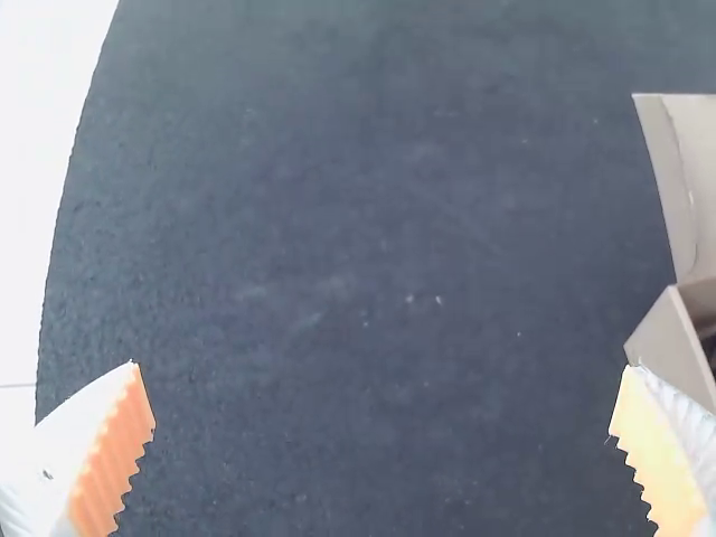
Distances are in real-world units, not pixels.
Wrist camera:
[INFO] pixel column 500, row 27 to pixel column 583, row 218 dist: 25.7 cm
[INFO] pixel column 583, row 218-pixel column 571, row 99 closer to camera: Pixel column 583, row 218
[INFO] distant one of pixel column 407, row 250, pixel column 154, row 101: Pixel column 154, row 101
[INFO] pixel column 154, row 101 → pixel column 636, row 200 length: 45.2 cm
